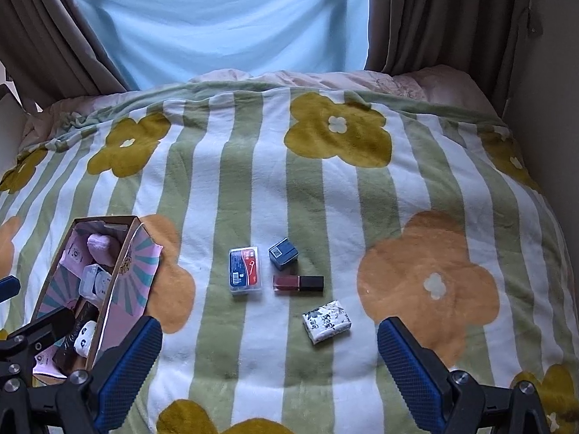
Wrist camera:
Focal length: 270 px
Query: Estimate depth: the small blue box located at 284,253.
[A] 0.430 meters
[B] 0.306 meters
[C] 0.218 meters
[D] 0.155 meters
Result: A
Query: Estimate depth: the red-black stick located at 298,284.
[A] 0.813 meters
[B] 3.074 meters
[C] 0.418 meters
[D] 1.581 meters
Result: C
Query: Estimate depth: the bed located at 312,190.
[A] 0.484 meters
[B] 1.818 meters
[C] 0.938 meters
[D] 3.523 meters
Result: A
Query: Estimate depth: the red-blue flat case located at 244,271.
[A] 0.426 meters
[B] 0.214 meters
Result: A
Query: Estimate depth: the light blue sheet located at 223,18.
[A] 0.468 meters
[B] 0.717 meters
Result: B
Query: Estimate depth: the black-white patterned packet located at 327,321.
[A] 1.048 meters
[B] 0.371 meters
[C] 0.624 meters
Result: B
